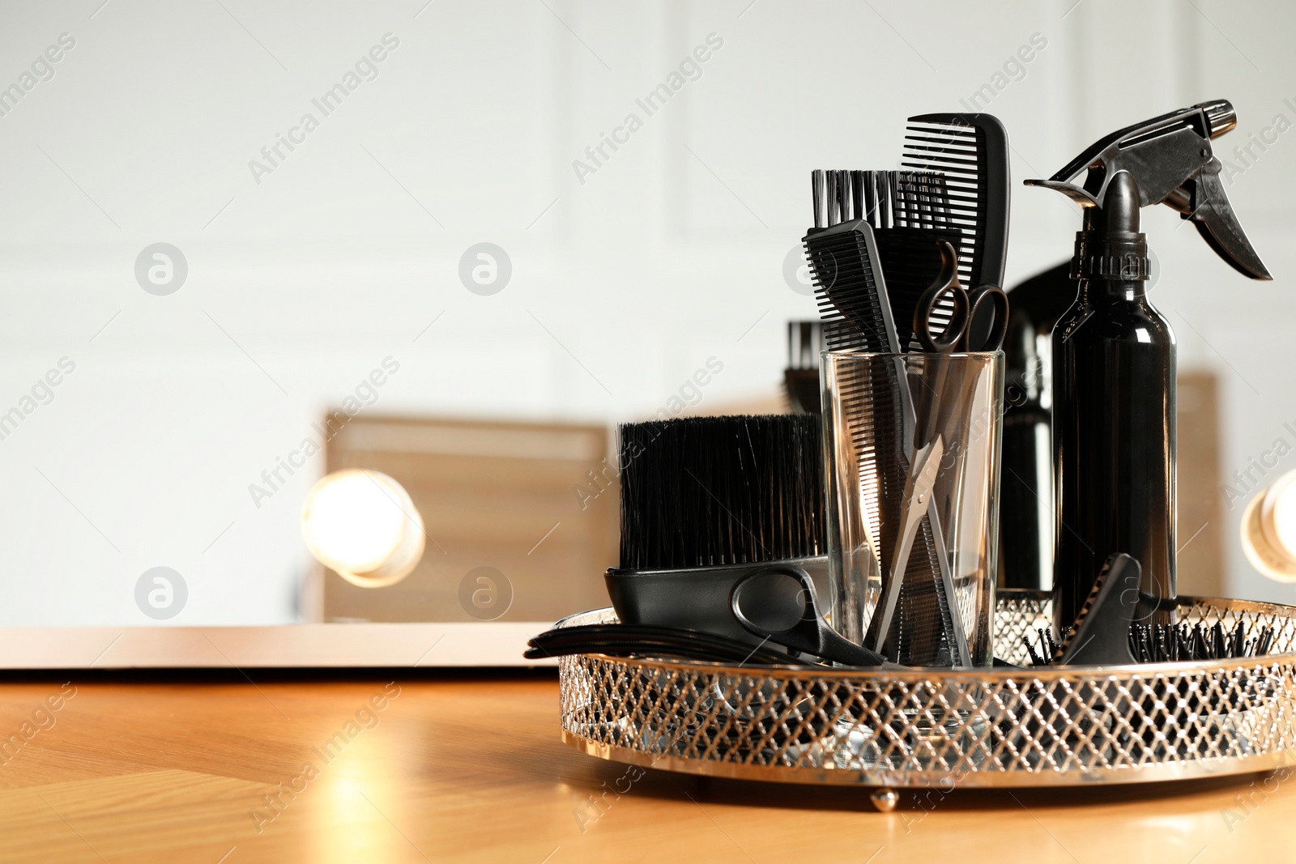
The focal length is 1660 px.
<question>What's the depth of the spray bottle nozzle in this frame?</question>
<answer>715 mm</answer>
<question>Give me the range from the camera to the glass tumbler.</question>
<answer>632 mm</answer>
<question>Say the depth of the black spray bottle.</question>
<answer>702 mm</answer>
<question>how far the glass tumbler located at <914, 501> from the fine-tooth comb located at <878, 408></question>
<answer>39 mm</answer>
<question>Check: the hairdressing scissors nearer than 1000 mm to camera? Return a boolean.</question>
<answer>true</answer>
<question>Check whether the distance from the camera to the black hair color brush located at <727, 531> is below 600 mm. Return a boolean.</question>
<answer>false</answer>
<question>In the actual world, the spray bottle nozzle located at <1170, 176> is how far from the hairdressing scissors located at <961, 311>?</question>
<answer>144 mm</answer>
